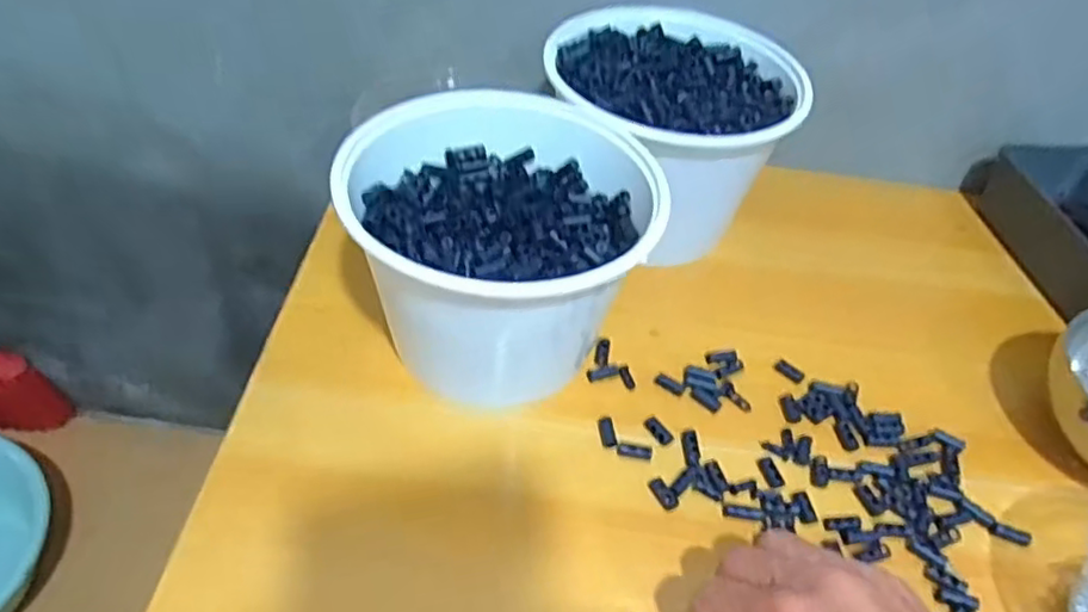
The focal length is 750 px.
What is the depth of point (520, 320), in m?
0.371
